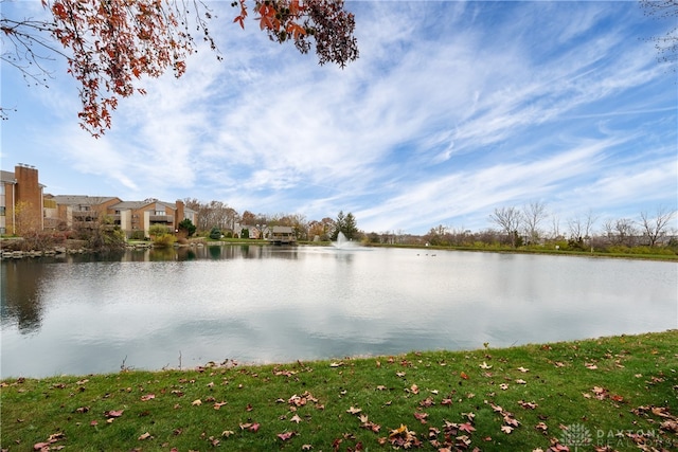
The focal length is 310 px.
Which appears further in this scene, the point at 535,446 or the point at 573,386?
the point at 573,386

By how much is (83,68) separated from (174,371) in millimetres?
5090

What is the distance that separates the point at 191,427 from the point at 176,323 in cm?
731

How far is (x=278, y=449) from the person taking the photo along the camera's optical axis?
3.14m

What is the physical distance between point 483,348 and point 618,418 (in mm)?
3567

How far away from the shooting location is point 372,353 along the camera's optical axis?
756 cm

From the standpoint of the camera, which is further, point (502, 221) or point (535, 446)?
point (502, 221)

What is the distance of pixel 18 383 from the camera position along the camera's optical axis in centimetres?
511

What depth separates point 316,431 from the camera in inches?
135

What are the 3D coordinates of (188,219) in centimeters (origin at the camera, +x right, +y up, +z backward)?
(-3035, 128, -6238)

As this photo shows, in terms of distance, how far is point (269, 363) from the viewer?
21.8ft

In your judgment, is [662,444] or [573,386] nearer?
[662,444]

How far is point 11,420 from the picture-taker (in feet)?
12.2

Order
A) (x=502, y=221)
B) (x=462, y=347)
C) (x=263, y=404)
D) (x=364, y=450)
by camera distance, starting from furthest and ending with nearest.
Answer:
(x=502, y=221), (x=462, y=347), (x=263, y=404), (x=364, y=450)

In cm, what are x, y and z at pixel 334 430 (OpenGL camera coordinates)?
(-5, -227, -344)

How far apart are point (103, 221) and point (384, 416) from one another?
50.9 meters

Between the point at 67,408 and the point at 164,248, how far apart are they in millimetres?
48462

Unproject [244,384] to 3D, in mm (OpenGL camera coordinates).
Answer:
(-1478, -2477, -4836)

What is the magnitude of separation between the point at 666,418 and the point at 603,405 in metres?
0.57

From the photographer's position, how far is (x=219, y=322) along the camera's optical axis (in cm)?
1007

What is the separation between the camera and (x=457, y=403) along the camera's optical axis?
402cm

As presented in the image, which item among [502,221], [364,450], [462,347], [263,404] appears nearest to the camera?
[364,450]

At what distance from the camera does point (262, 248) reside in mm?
56719
